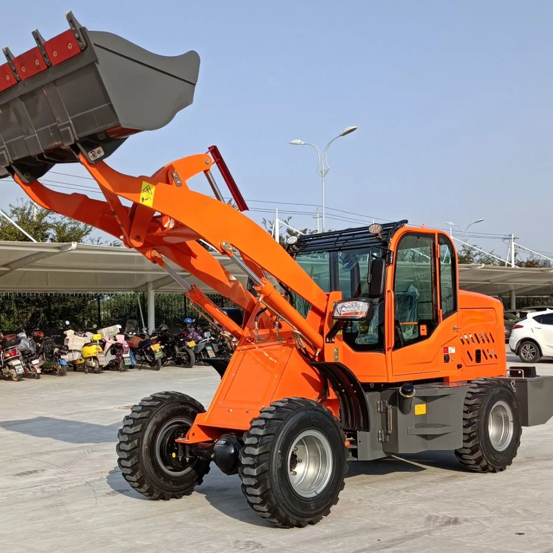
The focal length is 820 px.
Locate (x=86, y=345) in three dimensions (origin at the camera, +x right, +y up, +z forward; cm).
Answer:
(-493, -179, 2098)

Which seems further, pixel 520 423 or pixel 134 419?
pixel 520 423

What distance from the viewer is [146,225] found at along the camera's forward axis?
21.3 feet

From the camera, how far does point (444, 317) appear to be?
7978 millimetres

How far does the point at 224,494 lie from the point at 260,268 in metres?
2.17

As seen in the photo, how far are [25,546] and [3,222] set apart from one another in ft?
107

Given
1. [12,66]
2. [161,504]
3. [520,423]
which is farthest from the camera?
[520,423]

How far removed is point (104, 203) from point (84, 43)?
1.69 m

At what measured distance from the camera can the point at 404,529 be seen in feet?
19.9

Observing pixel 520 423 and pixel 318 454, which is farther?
pixel 520 423

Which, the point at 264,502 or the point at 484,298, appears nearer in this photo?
the point at 264,502

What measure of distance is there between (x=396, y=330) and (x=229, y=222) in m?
2.02

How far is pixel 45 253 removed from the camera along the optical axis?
19.4 meters

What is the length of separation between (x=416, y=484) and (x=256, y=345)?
2.05 meters

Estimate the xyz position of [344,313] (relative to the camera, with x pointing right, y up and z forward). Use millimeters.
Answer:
(560, -301, 6688)

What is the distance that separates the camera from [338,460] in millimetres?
6363

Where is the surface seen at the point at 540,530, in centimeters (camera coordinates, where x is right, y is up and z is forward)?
(195, -187, 595)

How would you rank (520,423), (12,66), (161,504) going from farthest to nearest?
(520,423) → (161,504) → (12,66)

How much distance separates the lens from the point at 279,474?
232 inches

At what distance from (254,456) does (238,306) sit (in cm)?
207

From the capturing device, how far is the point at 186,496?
23.8 ft

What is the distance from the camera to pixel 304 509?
605cm

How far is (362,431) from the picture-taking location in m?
7.08
